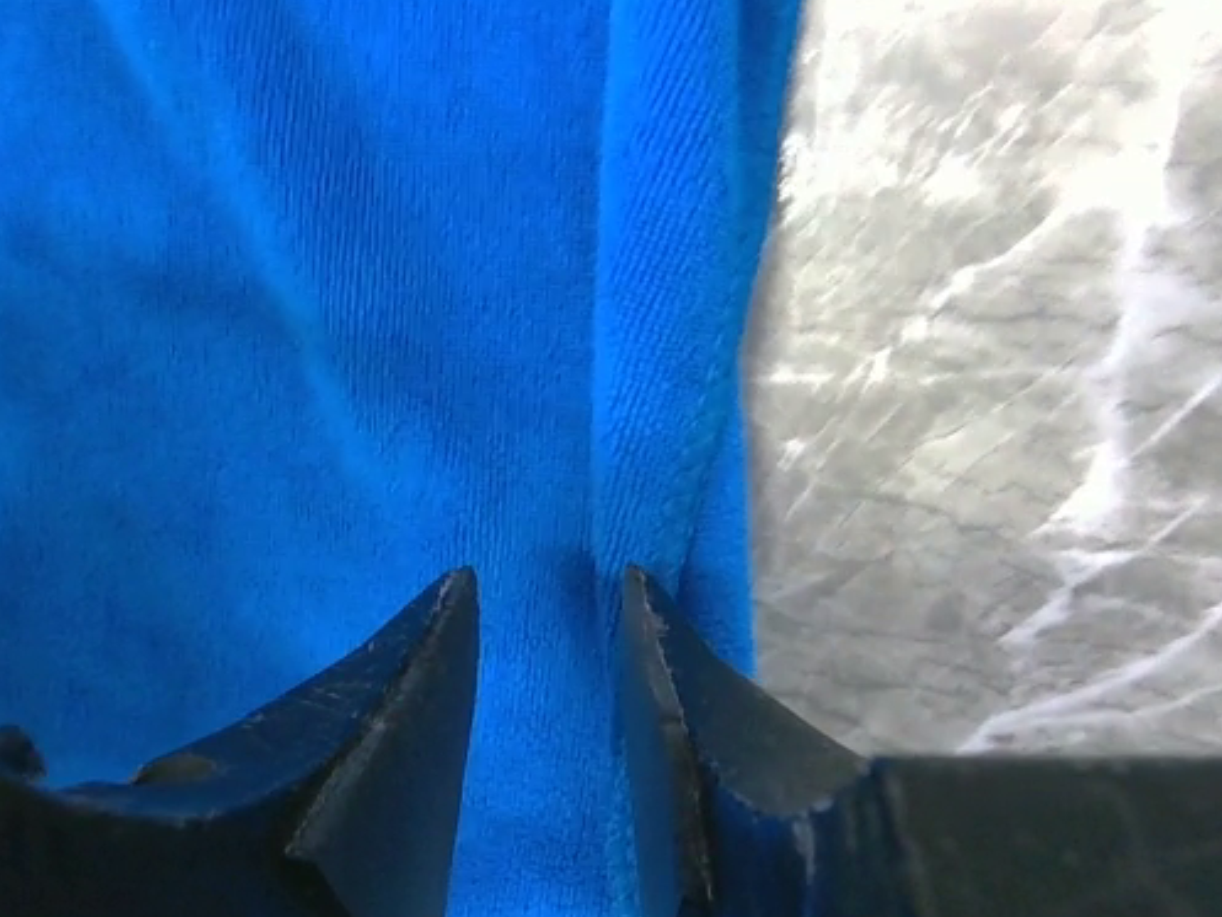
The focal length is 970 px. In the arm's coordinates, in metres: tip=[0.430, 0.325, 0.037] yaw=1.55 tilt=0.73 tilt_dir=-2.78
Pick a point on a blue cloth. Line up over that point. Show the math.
Blue cloth: pixel (269, 259)
Going straight down, the gripper lands at: (585, 563)
Error right in the image ≈ -0.059 m
Error up in the image ≈ 0.051 m
Image right, in the arm's axes = (cos(yaw), sin(yaw)) = (cos(1.55), sin(1.55)) = (0.021, 1.000)
Image up, in the arm's axes = (-sin(yaw), cos(yaw)) = (-1.000, 0.021)
Move = error right × image right + error up × image up = -0.059 × (0.021, 1.000) + 0.051 × (-1.000, 0.021) = (-0.052, -0.058) m
Goal = tip + move = (0.430, 0.325) + (-0.052, -0.058) = (0.378, 0.267) m
Distance to move = √((-0.052)² + (-0.058)²) = 0.078 m
Lined up before the move (within 0.02 m)? 0.078 ≥ 0.02, so no
